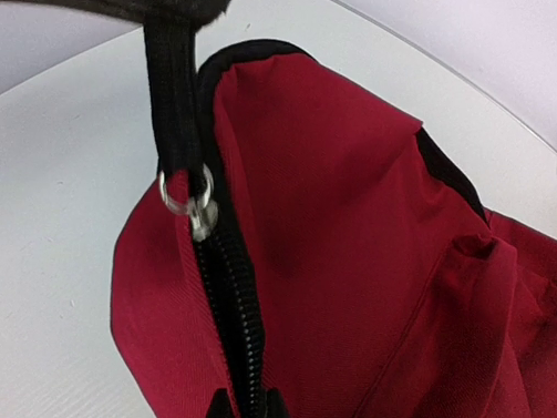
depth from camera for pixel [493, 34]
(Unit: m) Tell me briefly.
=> The distance between the lens and pixel [493, 34] is 0.483 metres.
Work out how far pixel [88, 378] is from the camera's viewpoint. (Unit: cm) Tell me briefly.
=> From where the picture was taken, pixel [88, 378] is about 21.8 centimetres away.
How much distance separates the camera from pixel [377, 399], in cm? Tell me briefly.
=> The depth of pixel [377, 399] is 20.5 centimetres.
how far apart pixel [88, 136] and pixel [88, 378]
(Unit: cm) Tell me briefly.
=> Pixel [88, 136] and pixel [88, 378] are 22.7 centimetres apart.
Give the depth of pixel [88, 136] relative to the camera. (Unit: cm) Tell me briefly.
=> From the lens, pixel [88, 136] is about 33.5 centimetres away.
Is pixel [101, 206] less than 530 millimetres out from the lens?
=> yes
